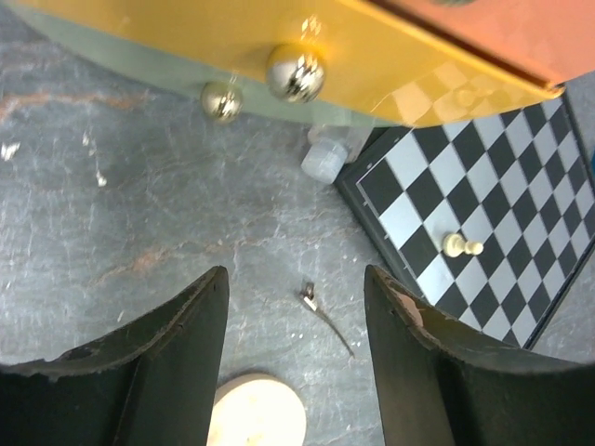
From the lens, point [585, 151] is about 47.8 centimeters away.
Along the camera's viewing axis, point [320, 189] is 31.9 centimeters out.
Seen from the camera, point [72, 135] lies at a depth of 23.3 centimeters.
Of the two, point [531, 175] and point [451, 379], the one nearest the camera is point [451, 379].
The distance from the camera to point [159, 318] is 9.4 centimeters.
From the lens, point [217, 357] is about 12.5 centimeters away.
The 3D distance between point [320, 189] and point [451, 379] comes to 26.1 centimeters.
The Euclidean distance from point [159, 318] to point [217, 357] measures 3.7 centimeters.
